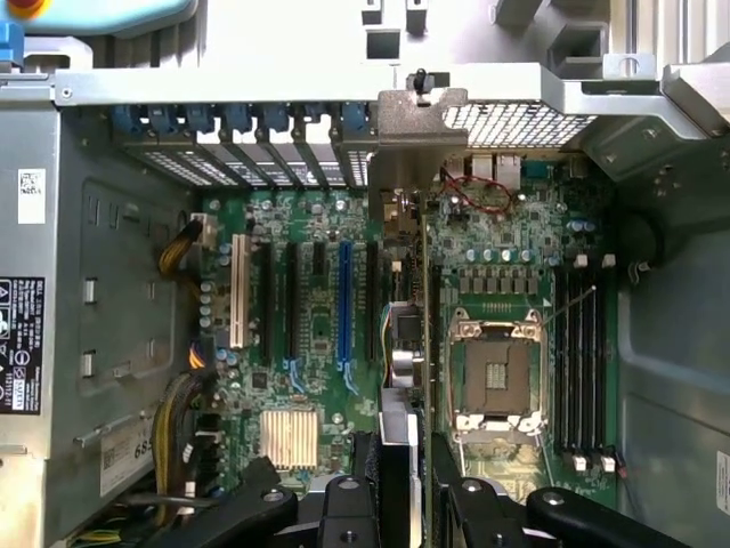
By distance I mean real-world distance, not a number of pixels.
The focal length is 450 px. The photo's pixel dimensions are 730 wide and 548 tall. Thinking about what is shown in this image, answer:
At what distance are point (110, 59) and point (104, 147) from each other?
20.1 cm

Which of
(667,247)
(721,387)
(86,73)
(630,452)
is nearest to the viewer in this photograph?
(86,73)

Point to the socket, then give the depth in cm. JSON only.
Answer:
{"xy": [496, 378], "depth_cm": 34.1}

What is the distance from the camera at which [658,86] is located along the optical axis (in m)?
0.211

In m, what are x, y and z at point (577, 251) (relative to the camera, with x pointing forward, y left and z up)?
(0.338, -0.162, 0.021)

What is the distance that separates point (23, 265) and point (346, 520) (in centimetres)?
20.8

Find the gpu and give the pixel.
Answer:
(405, 344)

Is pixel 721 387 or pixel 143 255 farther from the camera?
pixel 143 255

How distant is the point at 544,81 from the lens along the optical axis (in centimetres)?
19.9

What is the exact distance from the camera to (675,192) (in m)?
0.270

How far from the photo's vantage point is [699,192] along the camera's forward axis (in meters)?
0.245

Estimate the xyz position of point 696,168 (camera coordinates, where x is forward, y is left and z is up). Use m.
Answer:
(0.239, -0.179, 0.060)

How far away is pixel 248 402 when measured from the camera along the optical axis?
0.351m

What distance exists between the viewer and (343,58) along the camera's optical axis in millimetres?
376

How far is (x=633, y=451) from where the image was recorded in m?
0.316

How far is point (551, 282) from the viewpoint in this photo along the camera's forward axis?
0.343 metres

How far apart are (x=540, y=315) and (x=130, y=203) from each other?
29.4 centimetres

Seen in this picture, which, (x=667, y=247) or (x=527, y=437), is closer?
(x=667, y=247)

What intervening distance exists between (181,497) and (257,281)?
0.517 ft
